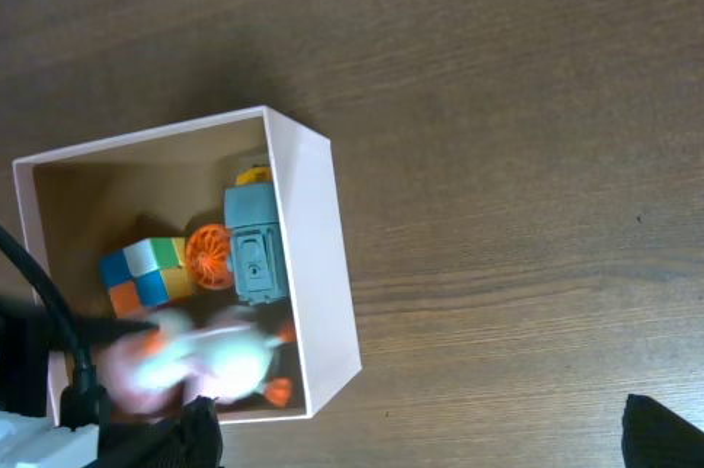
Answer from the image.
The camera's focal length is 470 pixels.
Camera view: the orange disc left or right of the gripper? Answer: left
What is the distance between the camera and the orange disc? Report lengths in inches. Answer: 14.4
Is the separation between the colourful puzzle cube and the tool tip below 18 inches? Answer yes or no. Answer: Yes
